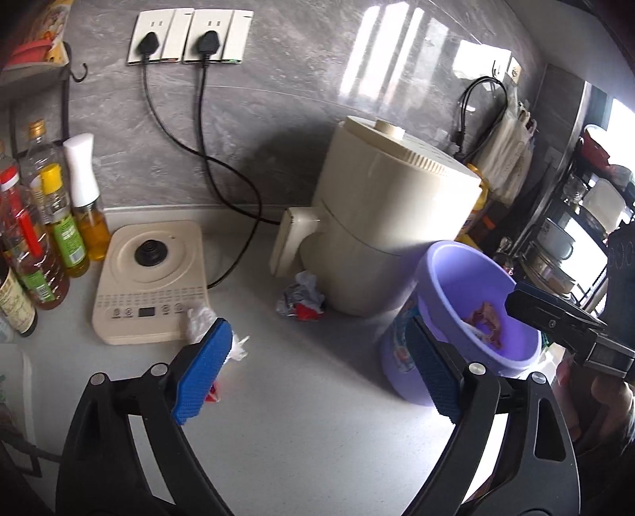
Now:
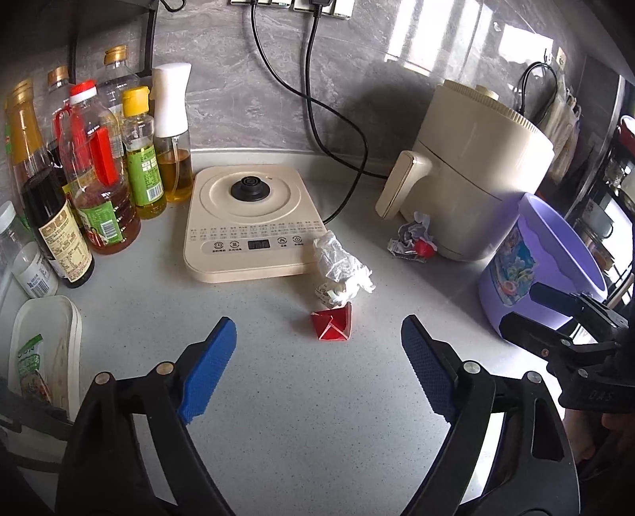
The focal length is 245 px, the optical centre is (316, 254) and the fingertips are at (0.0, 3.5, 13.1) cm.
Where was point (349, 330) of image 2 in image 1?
[218, 394]
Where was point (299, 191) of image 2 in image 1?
[194, 251]
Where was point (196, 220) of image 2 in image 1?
[104, 285]
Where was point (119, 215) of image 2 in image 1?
[50, 279]
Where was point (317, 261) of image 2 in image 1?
[188, 331]
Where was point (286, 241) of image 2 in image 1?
[168, 308]
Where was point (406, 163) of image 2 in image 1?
[288, 223]
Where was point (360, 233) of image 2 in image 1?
[253, 292]
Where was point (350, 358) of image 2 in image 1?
[218, 418]
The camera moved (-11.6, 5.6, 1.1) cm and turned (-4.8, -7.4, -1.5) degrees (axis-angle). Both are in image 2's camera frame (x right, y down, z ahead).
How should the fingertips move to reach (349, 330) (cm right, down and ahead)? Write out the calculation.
Match in image 1: (218, 394)
Lens distortion: too large to triangulate
Depth by eye ≈ 23.5 cm
Right of the camera ≈ 3.3 cm
Down from the camera ≈ 7.6 cm
Offset = (right, down, depth) − fingertips = (3.3, 7.6, 23.5) − (0.0, 3.5, 13.1) = (3.3, 4.1, 10.4) cm
Is that point where the fingertips would close? no
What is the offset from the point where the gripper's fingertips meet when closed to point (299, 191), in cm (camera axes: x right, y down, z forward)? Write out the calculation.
Match in image 1: (194, 251)
Lens distortion: too large to triangulate
Depth by eye ≈ 35.1 cm
Right of the camera ≈ -2.6 cm
Down from the camera ≈ -9.4 cm
Offset = (right, down, depth) − fingertips = (-2.6, -9.4, 35.1) − (0.0, 3.5, 13.1) = (-2.6, -12.9, 22.0) cm
Is that point where the fingertips would close? no
